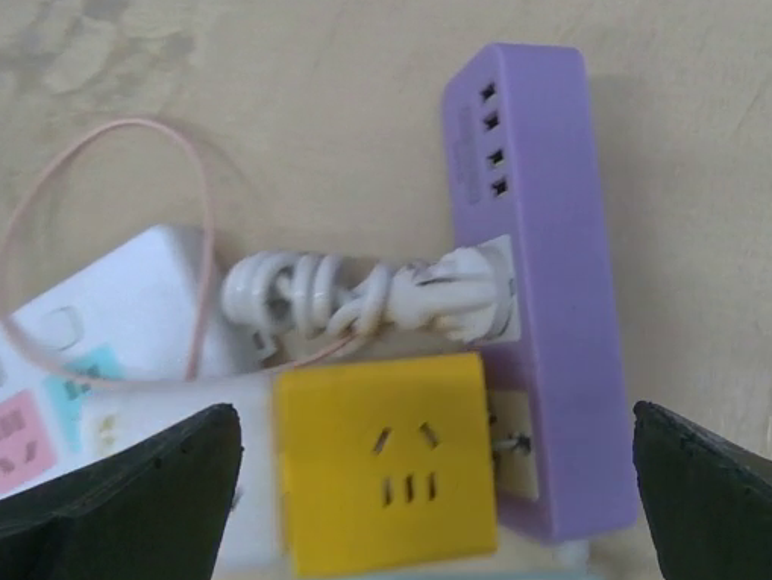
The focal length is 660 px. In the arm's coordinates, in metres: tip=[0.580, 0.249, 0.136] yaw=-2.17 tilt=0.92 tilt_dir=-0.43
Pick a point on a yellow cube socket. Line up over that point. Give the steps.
Yellow cube socket: at (384, 421)
Going straight down, the gripper lands at: (469, 412)
Gap right in the image ≈ -0.024 m
Gap up in the image ≈ -0.003 m
Image right, in the arm's axes = (cos(yaw), sin(yaw)) = (cos(-2.17), sin(-2.17)) = (-0.564, -0.826)
Image up, in the arm's axes = (-sin(yaw), cos(yaw)) = (0.826, -0.564)
Move = gap right × image right + gap up × image up = -0.024 × (-0.564, -0.826) + (-0.003) × (0.826, -0.564) = (0.011, 0.022) m
Goal = tip + move = (0.580, 0.249) + (0.011, 0.022) = (0.591, 0.271) m
Distance to move = √(0.011² + 0.022²) = 0.025 m
Lined up already (within 0.02 m)? 0.025 ≥ 0.02, so no
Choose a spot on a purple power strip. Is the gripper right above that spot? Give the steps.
Purple power strip: at (517, 105)
Going straight down, the gripper lands at: (469, 412)
Gap right in the image ≈ 0.014 m
Gap up in the image ≈ 0.091 m
Image right, in the arm's axes = (cos(yaw), sin(yaw)) = (cos(-2.17), sin(-2.17)) = (-0.564, -0.826)
Image up, in the arm's axes = (-sin(yaw), cos(yaw)) = (0.826, -0.564)
Move = gap right × image right + gap up × image up = 0.014 × (-0.564, -0.826) + 0.091 × (0.826, -0.564) = (0.067, -0.063) m
Goal = tip + move = (0.580, 0.249) + (0.067, -0.063) = (0.647, 0.186) m
Distance to move = √(0.067² + (-0.063)²) = 0.092 m
Lined up (within 0.02 m)? 0.092 ≥ 0.02, so no
